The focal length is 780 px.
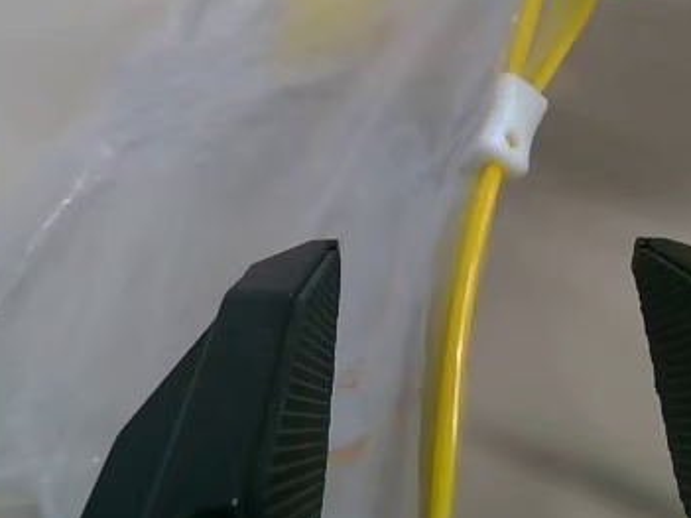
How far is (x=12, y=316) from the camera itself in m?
0.196

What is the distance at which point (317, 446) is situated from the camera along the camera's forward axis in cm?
8.2

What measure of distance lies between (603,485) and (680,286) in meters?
0.053

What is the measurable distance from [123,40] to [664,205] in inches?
6.98

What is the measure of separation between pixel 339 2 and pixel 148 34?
64 mm

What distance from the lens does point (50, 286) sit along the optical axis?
0.199 m

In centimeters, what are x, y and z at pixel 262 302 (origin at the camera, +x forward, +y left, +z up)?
(8.0, 0.8, -0.4)

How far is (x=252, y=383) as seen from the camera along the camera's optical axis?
7.0 centimetres

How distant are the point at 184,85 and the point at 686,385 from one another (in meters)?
0.181

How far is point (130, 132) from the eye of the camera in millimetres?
223

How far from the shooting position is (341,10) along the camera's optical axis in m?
0.226

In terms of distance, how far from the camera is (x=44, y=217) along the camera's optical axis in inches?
8.31

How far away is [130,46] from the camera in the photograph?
24.7cm

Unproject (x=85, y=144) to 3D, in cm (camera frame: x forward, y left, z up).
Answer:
(22.4, 7.3, 3.3)

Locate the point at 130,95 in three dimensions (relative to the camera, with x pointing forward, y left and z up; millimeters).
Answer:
(233, 63, 49)

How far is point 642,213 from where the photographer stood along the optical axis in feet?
0.503
